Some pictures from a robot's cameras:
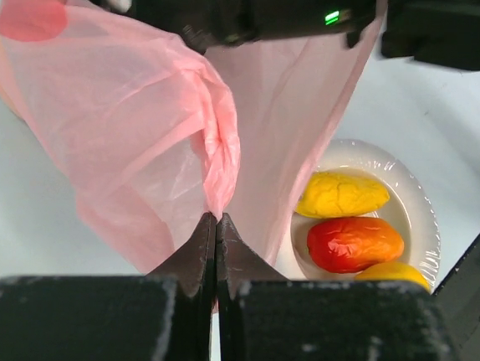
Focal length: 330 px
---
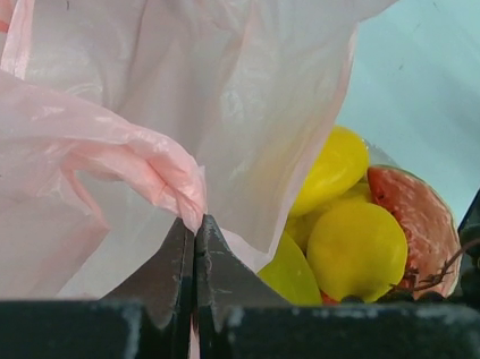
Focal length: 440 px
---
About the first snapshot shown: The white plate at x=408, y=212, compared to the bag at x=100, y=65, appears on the right side in the image.
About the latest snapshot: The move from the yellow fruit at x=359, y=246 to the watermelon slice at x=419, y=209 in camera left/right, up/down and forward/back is 0.07 m right, 0.02 m up and 0.06 m forward.
